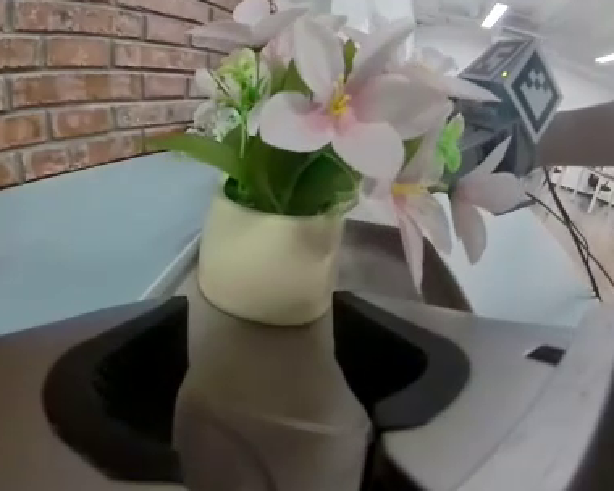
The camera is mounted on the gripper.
> What's the camera's distance to the spot at (443,39)? Answer in centimetres.
336.5
> what is distance of the spot at (154,184) to the camera
Answer in centimetres.
30.2
> How far away from the viewer does the spot at (128,238) sit? Answer in centimetres.
19.8
> What is the distance between the spot at (330,8) and the spot at (37,165), measured point to point? Answer in centimetres.
79.2
